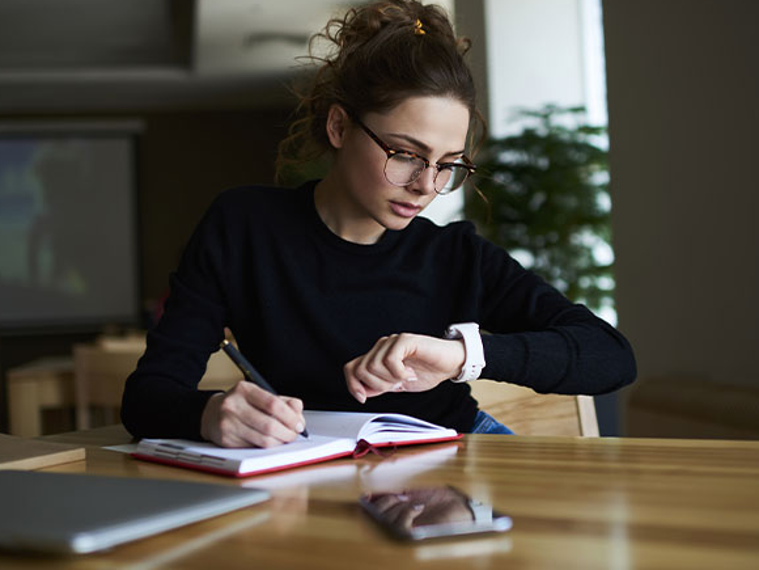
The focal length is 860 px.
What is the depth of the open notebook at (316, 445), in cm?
96.0
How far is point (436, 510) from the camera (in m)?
0.637
